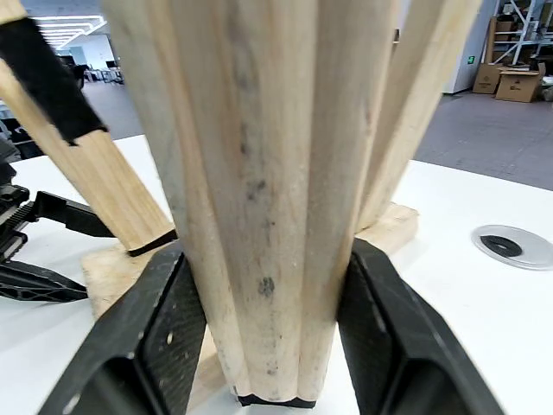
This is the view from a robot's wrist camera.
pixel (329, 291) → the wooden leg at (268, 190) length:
0.036 meters
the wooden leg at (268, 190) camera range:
0.057 meters
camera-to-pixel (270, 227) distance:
0.061 meters
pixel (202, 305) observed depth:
0.079 meters
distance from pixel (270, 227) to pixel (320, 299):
0.029 meters
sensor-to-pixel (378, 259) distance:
0.068 meters
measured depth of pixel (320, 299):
0.075 meters
